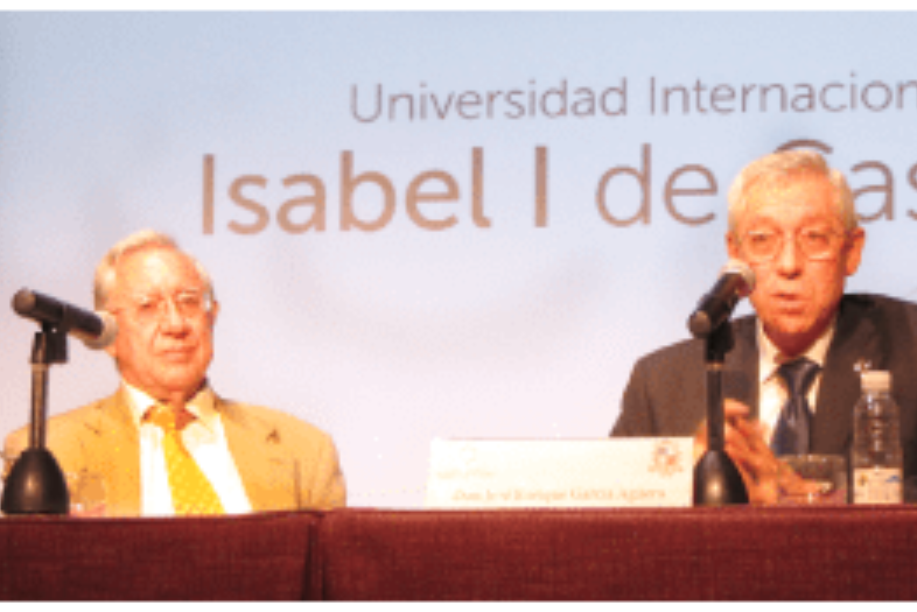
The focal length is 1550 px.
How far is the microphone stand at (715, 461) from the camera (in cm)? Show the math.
Edges: (721, 322), (721, 506)
Real span across the view ~ 23.8 cm
Span in the image = 506 - 322 = 184 px
Distance = focal length * real span / span in the image = 1550 * 23.8 / 184 = 200.5 cm
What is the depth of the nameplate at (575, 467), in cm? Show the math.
Edges: (426, 474), (692, 472)
Real span across the view ~ 32.8 cm
Span in the image = sqrt((692 - 426)**2 + (474 - 472)**2) = 266 px
Distance = focal length * real span / span in the image = 1550 * 32.8 / 266 = 191.1 cm
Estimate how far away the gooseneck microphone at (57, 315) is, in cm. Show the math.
Edges: (10, 301), (116, 337)
Real span across the view ~ 16.2 cm
Span in the image = sqrt((116 - 10)**2 + (337 - 301)**2) = 112 px
Distance = focal length * real span / span in the image = 1550 * 16.2 / 112 = 224.2 cm
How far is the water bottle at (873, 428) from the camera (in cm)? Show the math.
Edges: (877, 369), (876, 504)
Real span across the view ~ 21.4 cm
Span in the image = sqrt((877 - 876)**2 + (504 - 369)**2) = 135 px
Distance = focal length * real span / span in the image = 1550 * 21.4 / 135 = 245.7 cm
